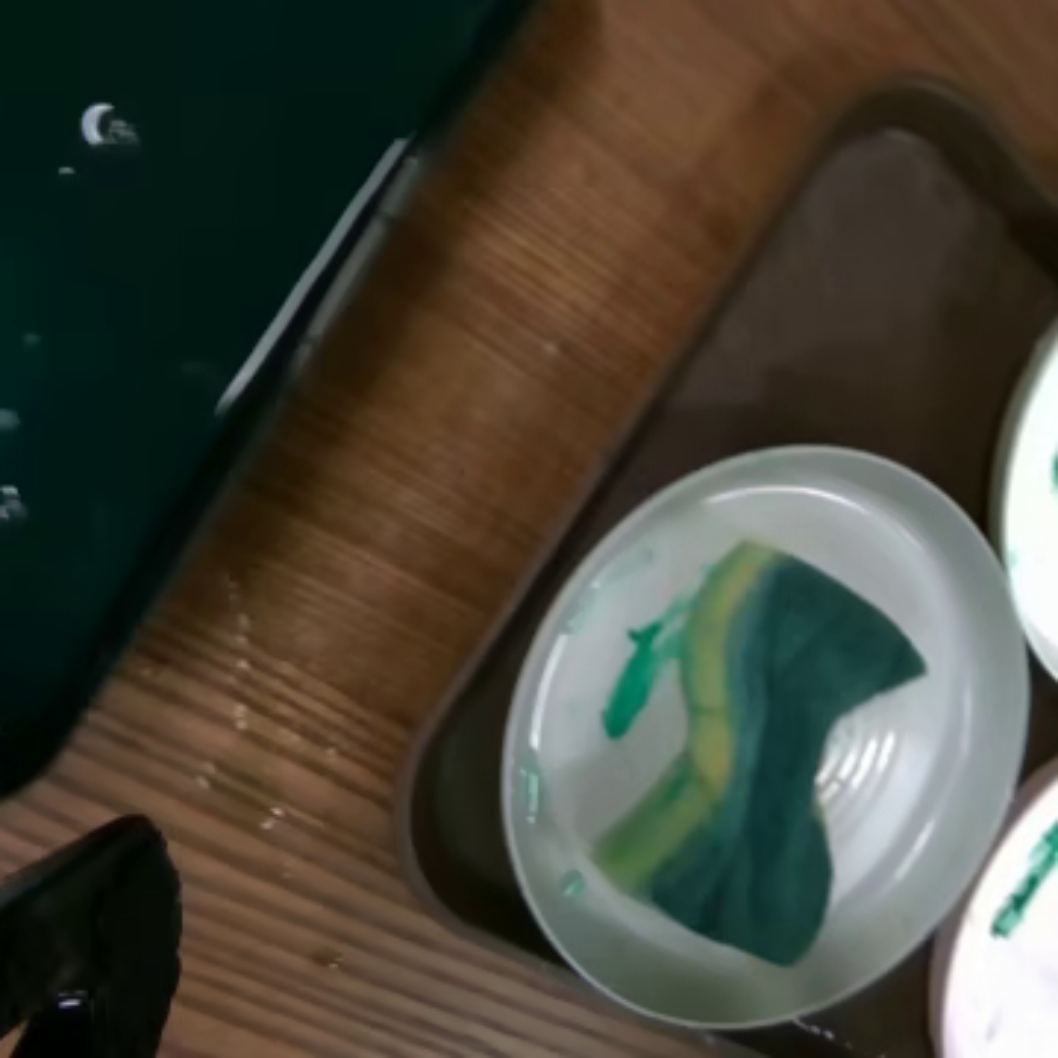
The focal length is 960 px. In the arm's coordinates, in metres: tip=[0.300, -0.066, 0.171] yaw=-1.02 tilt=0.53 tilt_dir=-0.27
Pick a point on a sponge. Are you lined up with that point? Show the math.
Sponge: pixel (786, 768)
Where the gripper would land: (386, 587)
Offset right in the picture ≈ 0.123 m
Offset up in the picture ≈ -0.064 m
Picture right, in the arm's axes = (cos(yaw), sin(yaw)) = (cos(-1.02), sin(-1.02)) = (0.523, -0.852)
Picture up, in the arm's axes = (-sin(yaw), cos(yaw)) = (0.852, 0.523)
Move = offset right * picture right + offset up * picture up = 0.123 * (0.523, -0.852) + (-0.064) * (0.852, 0.523) = (0.010, -0.138) m
Goal = tip + move = (0.300, -0.066) + (0.010, -0.138) = (0.310, -0.204) m
Length of the move = sqrt(0.010^2 + (-0.138)^2) = 0.138 m
Lined up (within 0.02 m)? 0.138 >= 0.02, so no
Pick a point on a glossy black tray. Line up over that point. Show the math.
Glossy black tray: pixel (7, 351)
Where the gripper would land: (386, 587)
Offset right in the picture ≈ -0.086 m
Offset up in the picture ≈ 0.060 m
Picture right, in the arm's axes = (cos(yaw), sin(yaw)) = (cos(-1.02), sin(-1.02)) = (0.523, -0.852)
Picture up, in the arm's axes = (-sin(yaw), cos(yaw)) = (0.852, 0.523)
Move = offset right * picture right + offset up * picture up = -0.086 * (0.523, -0.852) + 0.060 * (0.852, 0.523) = (0.006, 0.105) m
Goal = tip + move = (0.300, -0.066) + (0.006, 0.105) = (0.306, 0.039) m
Length of the move = sqrt(0.006^2 + 0.105^2) = 0.105 m
Lined up to begin with (within 0.02 m)? 0.105 >= 0.02, so no
